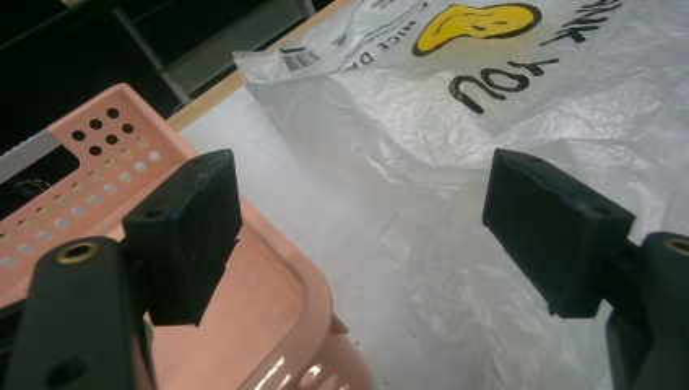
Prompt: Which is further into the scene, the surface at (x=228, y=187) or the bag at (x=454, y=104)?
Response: the bag at (x=454, y=104)

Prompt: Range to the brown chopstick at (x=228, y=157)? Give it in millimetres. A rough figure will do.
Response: I can't see the brown chopstick here.

